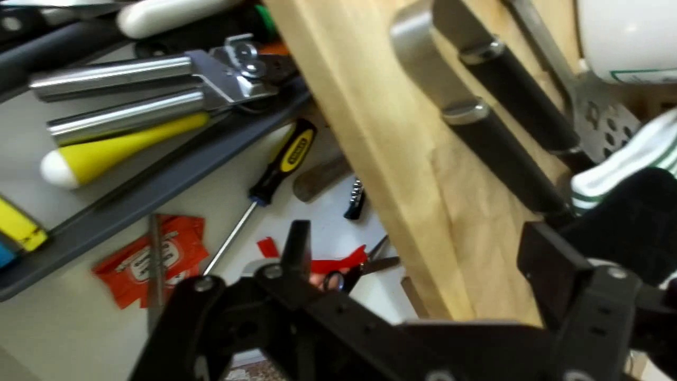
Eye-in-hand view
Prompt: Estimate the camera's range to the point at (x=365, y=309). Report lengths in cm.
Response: About 9 centimeters.

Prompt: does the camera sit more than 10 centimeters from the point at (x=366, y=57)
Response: Yep.

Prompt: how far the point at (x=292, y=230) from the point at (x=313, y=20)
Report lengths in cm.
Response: About 10 centimeters.

